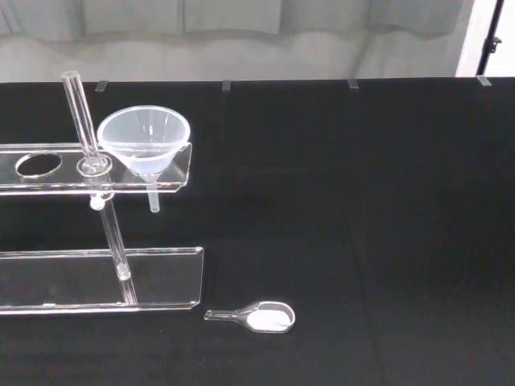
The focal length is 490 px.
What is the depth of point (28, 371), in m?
0.535
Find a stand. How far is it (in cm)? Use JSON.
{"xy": [47, 277], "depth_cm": 63.6}
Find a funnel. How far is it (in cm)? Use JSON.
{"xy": [146, 141], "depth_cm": 51.4}
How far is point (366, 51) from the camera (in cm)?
114.8
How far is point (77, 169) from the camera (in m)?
0.507
